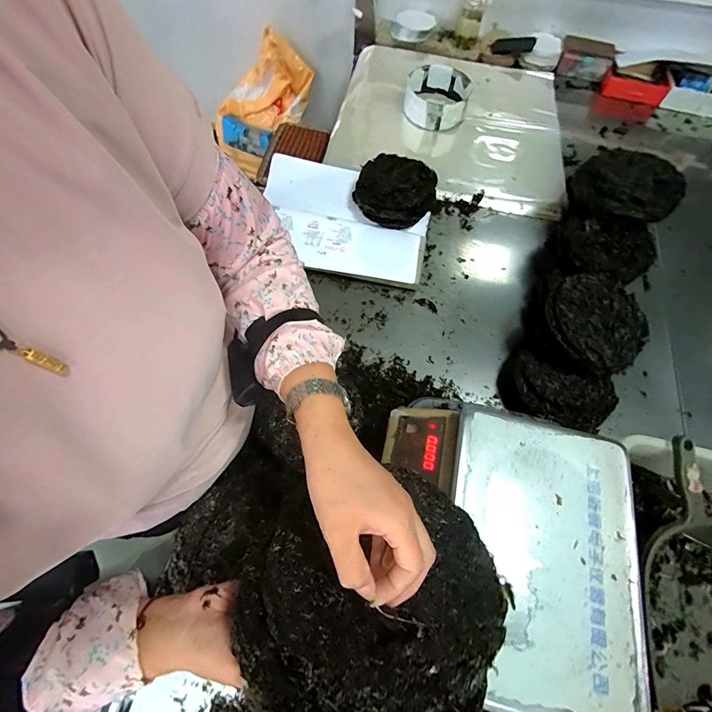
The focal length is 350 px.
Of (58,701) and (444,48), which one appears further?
(444,48)

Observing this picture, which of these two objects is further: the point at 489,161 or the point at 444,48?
the point at 444,48

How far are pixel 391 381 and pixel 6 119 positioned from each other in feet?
2.372

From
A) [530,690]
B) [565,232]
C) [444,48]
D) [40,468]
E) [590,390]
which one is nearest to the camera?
[40,468]

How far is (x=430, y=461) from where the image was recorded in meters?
0.521

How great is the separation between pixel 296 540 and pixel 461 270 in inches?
33.20

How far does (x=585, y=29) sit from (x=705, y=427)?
4.726 feet

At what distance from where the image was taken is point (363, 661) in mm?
254

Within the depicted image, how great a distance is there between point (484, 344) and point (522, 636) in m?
0.612

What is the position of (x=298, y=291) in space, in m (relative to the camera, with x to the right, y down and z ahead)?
(-0.055, -0.062, 0.342)

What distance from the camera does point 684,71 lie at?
1.247 m

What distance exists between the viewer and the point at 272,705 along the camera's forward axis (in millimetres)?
232

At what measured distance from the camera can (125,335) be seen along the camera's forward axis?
22.1 centimetres

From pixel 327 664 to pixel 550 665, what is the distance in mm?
295

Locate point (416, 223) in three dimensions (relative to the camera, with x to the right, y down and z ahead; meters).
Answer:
(0.165, -0.361, 0.968)

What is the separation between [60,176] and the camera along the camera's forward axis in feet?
0.563

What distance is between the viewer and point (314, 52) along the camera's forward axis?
5.023 ft

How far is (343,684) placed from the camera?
24.0 centimetres

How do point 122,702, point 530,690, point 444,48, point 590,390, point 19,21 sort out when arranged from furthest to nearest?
point 444,48, point 590,390, point 122,702, point 530,690, point 19,21

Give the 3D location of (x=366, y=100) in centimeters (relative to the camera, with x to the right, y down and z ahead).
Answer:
(3.9, -98.5, 137.0)

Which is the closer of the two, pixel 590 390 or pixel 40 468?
pixel 40 468

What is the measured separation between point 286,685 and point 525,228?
1162mm

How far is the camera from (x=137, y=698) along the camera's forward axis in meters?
0.443
